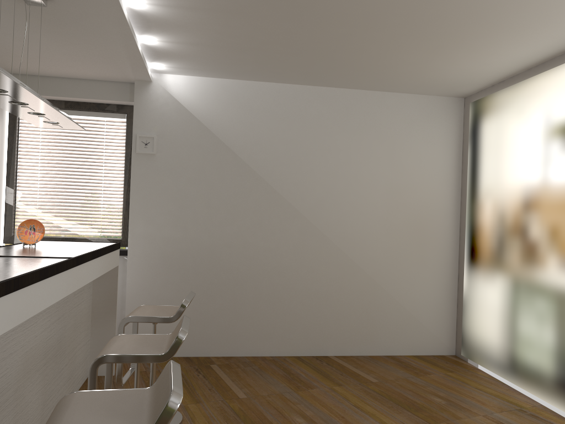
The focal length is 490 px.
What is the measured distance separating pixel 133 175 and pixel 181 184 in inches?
18.2

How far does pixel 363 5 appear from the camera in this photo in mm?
3078

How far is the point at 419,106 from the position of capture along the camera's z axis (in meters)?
5.17

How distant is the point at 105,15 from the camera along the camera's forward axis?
3.17 m

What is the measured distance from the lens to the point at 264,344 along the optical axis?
16.1ft

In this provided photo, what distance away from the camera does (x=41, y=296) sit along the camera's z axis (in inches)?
87.3

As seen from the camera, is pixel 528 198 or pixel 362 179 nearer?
pixel 528 198

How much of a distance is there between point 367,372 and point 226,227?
1914 mm

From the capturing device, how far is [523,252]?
414cm

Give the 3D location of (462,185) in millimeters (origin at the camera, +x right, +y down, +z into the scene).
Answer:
(1921, -285, 5216)

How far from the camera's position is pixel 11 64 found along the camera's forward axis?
4344 millimetres

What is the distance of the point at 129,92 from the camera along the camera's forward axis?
483 cm

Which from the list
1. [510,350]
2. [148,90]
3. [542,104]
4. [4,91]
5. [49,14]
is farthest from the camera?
[148,90]

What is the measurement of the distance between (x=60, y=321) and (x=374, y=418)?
2.27 m

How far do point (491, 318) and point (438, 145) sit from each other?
1838 mm

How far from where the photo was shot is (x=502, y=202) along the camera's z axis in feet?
14.7

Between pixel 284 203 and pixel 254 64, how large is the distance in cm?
138

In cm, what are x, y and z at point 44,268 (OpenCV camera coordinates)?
(-108, 26, 223)

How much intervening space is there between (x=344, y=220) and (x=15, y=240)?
3.21 metres

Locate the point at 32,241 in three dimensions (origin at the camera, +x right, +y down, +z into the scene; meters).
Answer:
(-1.76, 0.21, 3.45)

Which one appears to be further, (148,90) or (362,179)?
(362,179)

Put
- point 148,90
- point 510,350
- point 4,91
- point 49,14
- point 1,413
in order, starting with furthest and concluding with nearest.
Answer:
1. point 148,90
2. point 510,350
3. point 49,14
4. point 4,91
5. point 1,413

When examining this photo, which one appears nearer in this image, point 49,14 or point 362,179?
point 49,14
